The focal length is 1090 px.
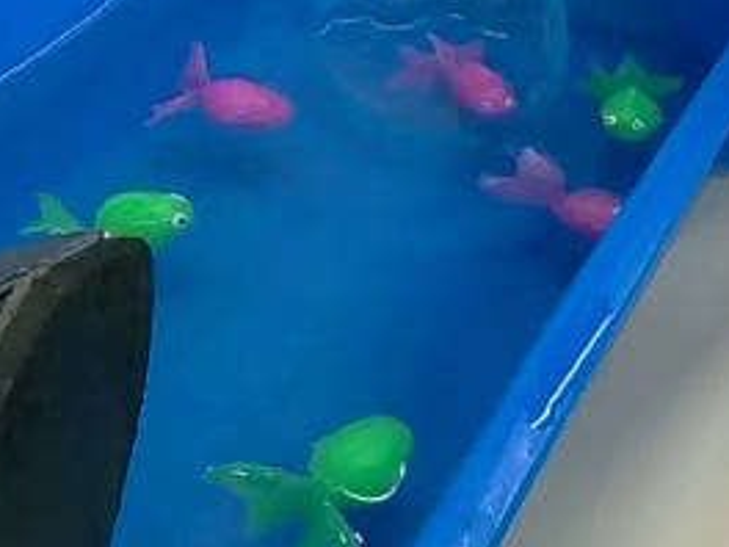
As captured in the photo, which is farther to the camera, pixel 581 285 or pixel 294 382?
pixel 294 382

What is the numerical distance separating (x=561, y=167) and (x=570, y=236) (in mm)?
27

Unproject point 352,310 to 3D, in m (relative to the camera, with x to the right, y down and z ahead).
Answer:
(-0.003, 0.009, 0.263)

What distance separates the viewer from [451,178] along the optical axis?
0.987 feet

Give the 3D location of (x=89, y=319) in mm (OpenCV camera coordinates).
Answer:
(-20, 3, 82)

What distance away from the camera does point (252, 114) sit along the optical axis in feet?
1.021

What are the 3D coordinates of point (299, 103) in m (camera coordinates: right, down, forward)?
(-0.019, -0.050, 0.322)

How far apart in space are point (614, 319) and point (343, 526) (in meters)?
0.072

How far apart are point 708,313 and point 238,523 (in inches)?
5.55

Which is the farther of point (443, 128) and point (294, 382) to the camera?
point (443, 128)

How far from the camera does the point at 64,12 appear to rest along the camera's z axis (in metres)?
0.312

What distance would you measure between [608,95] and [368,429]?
154 mm

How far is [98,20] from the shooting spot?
1.059ft

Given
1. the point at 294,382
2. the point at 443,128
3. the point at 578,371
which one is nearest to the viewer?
the point at 578,371

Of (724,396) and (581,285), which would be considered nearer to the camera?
(581,285)

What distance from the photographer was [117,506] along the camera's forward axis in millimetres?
91

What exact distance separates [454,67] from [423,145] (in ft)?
0.120

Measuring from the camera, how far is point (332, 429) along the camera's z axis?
235 millimetres

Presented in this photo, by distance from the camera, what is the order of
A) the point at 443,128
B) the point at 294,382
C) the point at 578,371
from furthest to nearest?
the point at 443,128 > the point at 294,382 > the point at 578,371

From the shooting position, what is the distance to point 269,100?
0.314m

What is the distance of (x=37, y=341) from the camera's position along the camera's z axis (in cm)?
7.1

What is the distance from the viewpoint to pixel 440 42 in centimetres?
34.4
